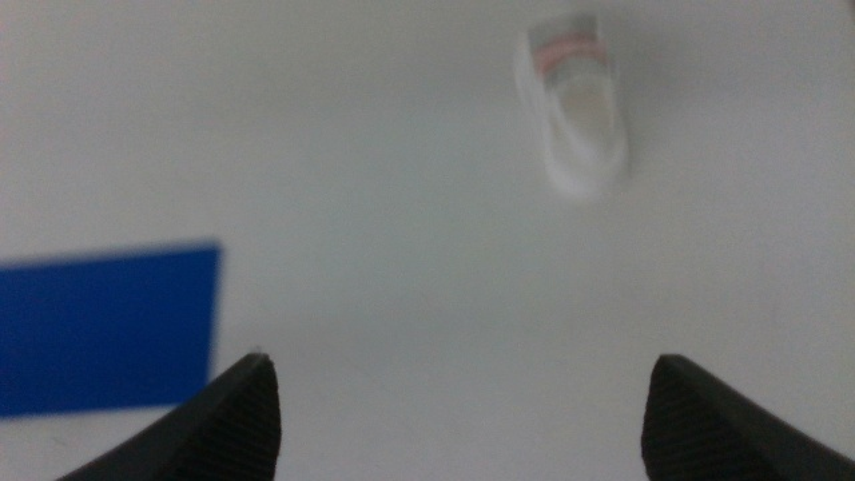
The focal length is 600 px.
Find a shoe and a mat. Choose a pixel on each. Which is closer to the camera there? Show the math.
Shoe: at (575, 114), depth ≈ 33.8 cm
Mat: at (107, 328), depth ≈ 37.2 cm
Comparison: 33.8 < 37.2
Closer to the camera: shoe
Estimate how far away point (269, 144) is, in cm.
40.9
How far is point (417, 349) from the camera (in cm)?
34.0
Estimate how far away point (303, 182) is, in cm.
39.3
